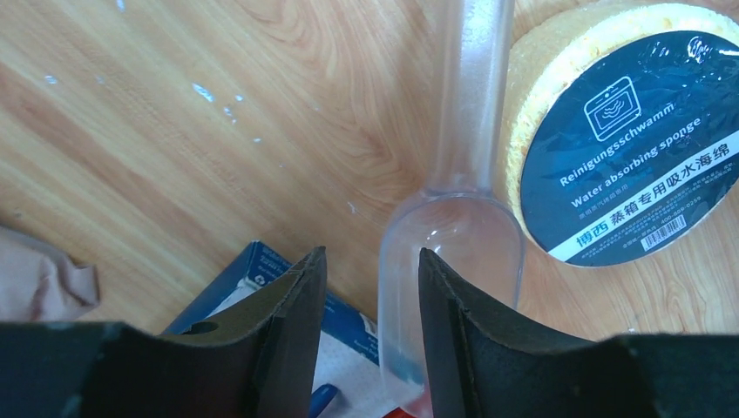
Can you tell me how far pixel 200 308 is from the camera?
171mm

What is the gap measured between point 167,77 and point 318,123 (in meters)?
0.06

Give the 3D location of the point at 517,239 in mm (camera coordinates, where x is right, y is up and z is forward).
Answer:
(62, -12, 164)

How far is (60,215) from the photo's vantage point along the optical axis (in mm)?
164

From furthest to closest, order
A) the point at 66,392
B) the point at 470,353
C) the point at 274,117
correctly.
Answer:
the point at 274,117 → the point at 470,353 → the point at 66,392

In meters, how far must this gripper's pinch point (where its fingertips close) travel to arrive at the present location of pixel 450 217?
0.04

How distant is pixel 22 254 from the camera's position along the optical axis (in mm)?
155

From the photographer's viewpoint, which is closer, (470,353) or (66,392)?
(66,392)

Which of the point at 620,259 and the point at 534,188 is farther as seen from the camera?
the point at 620,259

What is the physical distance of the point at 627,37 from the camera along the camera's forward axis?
0.399ft

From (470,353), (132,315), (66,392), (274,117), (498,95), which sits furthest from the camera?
(132,315)

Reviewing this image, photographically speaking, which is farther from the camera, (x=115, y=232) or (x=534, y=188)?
(x=115, y=232)

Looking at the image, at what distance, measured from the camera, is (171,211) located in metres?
0.17

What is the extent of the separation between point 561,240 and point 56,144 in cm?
21.0

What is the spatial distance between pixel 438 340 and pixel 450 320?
1.7 cm

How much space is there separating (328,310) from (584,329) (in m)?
0.17

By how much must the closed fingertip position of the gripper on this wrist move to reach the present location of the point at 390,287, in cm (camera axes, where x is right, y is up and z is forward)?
(0.8, -1.8, 3.0)

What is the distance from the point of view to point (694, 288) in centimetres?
23.9

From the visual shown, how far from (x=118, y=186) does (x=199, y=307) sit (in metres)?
0.06

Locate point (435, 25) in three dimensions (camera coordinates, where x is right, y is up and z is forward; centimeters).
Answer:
(2.3, 7.4, 14.8)

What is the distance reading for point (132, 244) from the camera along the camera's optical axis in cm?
17.4

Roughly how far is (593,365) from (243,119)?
150mm

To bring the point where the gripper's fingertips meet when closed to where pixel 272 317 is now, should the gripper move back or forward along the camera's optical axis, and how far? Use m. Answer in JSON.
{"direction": "back", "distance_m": 0.069}

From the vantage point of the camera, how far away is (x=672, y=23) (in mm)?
123

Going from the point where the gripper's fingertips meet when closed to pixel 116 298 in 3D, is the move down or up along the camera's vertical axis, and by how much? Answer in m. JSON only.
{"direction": "down", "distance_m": 0.025}

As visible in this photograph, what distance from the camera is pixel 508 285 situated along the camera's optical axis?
18.2 centimetres

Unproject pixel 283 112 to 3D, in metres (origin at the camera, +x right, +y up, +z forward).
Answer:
(-0.038, 0.041, 0.156)
